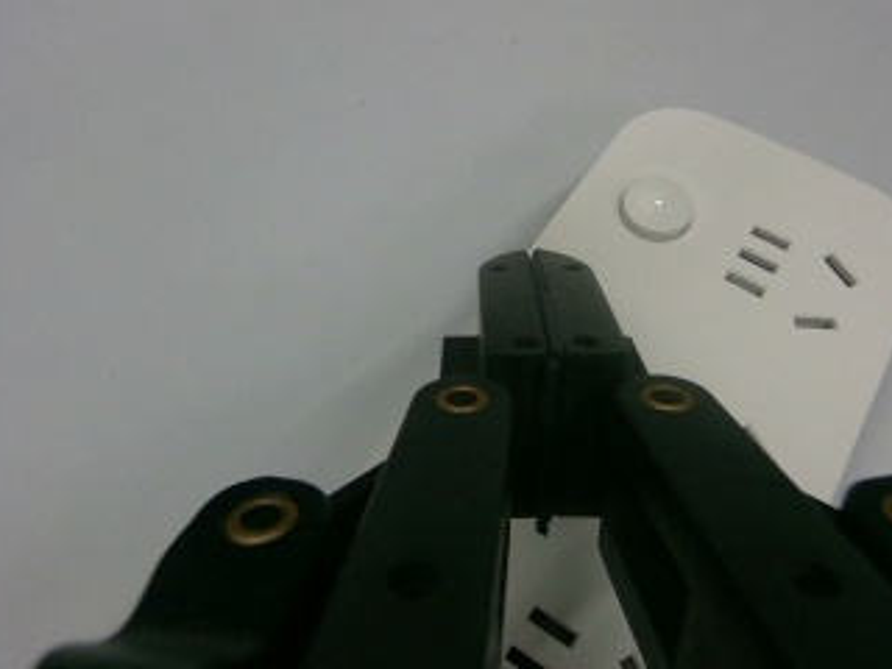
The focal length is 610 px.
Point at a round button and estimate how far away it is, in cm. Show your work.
Position in the image: (653, 202)
Endpoints: (620, 210), (692, 210)
Span in pixels = 692 - 620 = 72 px
Real span ≈ 1.5 cm
Distance = focal length × real span / span in pixels = 610 × 1.5 / 72 = 12.7 cm
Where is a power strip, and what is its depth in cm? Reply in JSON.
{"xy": [756, 257], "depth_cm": 11.8}
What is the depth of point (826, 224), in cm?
12.2
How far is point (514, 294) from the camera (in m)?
0.097
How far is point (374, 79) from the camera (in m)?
0.184
